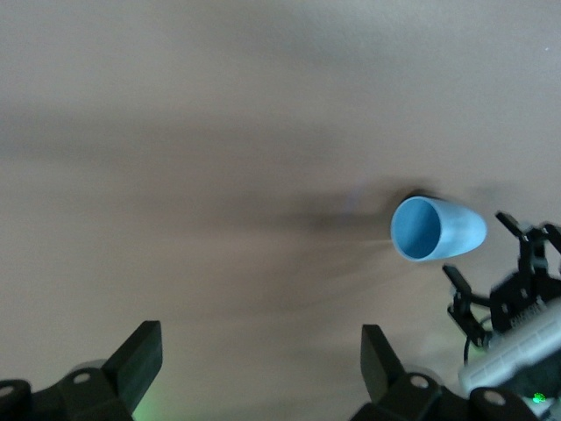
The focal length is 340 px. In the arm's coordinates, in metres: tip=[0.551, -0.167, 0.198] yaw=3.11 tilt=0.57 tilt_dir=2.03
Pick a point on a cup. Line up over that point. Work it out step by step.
Cup: at (431, 228)
Spot straight below the gripper: (209, 165)
Gap right in the image ≈ 0.253 m
Gap up in the image ≈ -0.106 m
Image right, in the arm's axes = (cos(yaw), sin(yaw)) = (cos(3.11), sin(3.11)) = (-1.000, 0.032)
Image up, in the arm's axes = (-sin(yaw), cos(yaw)) = (-0.032, -1.000)
Move = gap right * image right + gap up * image up = 0.253 * (-1.000, 0.032) + (-0.106) * (-0.032, -1.000) = (-0.250, 0.114) m
Target = tip + move = (0.551, -0.167) + (-0.250, 0.114) = (0.301, -0.053) m
Length of the move = sqrt((-0.250)^2 + 0.114^2) = 0.275 m
Lined up before the move (within 0.02 m)? 0.275 >= 0.02, so no
